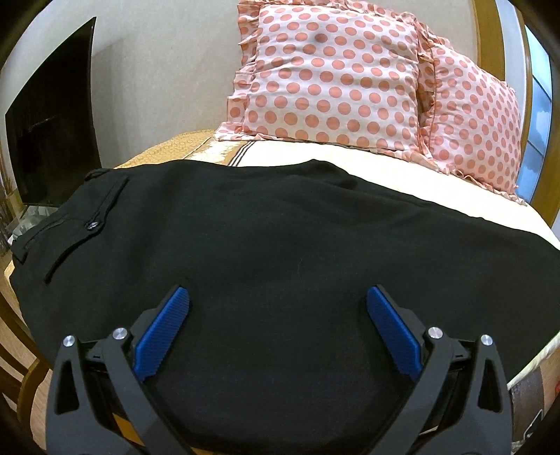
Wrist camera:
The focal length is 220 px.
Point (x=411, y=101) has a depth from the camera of 37.3 centimeters.
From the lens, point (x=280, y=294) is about 10.9 centimeters away.
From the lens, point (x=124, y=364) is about 4.5 centimeters away.
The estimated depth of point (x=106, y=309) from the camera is 8.3 centimeters.
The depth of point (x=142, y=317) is 7.2 centimeters.
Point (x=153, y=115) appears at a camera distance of 54.8 centimeters.
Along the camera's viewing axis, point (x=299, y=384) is 7.3 centimeters out.
